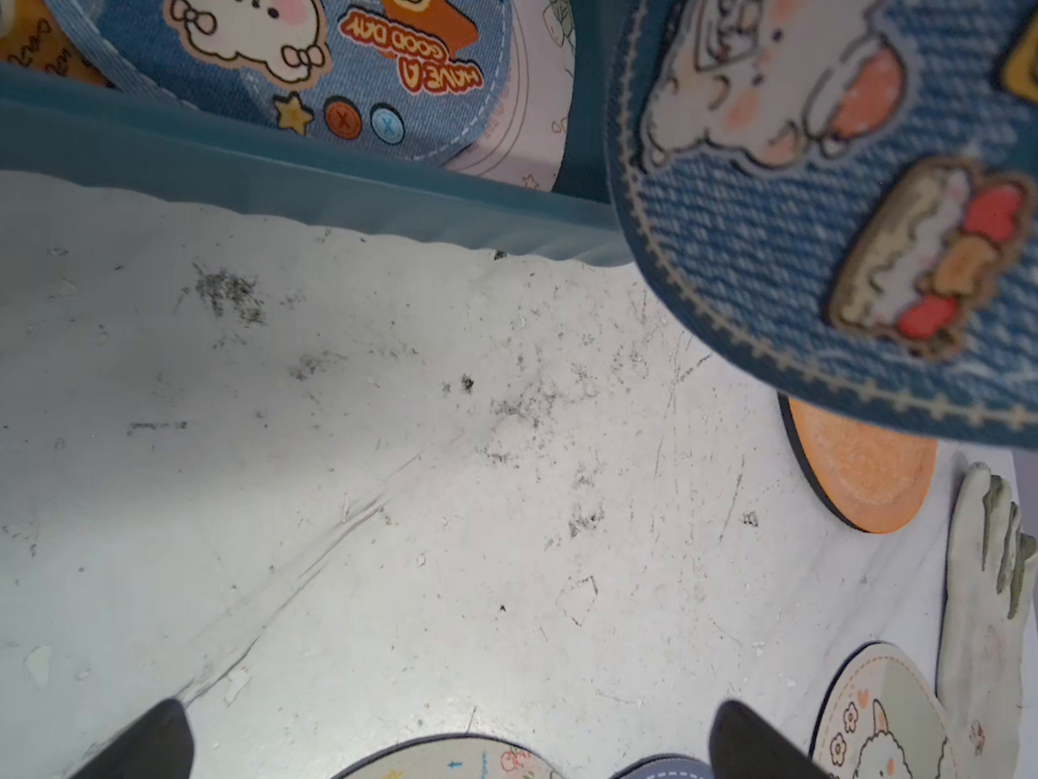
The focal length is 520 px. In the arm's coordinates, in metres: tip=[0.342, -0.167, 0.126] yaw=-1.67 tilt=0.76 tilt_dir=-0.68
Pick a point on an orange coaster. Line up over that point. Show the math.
Orange coaster: pixel (865, 468)
Going straight down, the gripper lands at: (329, 627)
Gap right in the picture ≈ 0.369 m
Gap up in the picture ≈ 0.067 m
Picture right, in the arm's axes = (cos(yaw), sin(yaw)) = (cos(-1.67), sin(-1.67)) = (-0.099, -0.995)
Picture up, in the arm's axes = (-sin(yaw), cos(yaw)) = (0.995, -0.099)
Move = gap right × picture right + gap up × picture up = 0.369 × (-0.099, -0.995) + 0.067 × (0.995, -0.099) = (0.030, -0.374) m
Goal = tip + move = (0.342, -0.167) + (0.030, -0.374) = (0.372, -0.541) m
Length of the move = √(0.030² + (-0.374)²) = 0.375 m
Lined up to begin with (within 0.02 m)? 0.375 ≥ 0.02, so no
